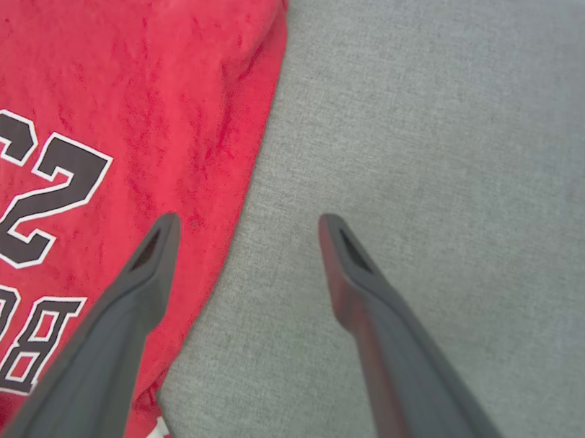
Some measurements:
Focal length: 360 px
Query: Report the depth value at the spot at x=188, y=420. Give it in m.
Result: 0.194 meters.
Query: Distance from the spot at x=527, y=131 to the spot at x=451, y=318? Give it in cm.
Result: 13.2 centimeters.
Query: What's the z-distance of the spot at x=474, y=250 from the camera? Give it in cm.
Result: 22.3 centimeters.
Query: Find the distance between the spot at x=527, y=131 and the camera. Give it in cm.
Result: 24.2 centimeters.
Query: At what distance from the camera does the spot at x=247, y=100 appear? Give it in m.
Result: 0.218 meters.
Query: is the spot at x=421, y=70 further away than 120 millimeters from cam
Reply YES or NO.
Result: YES.
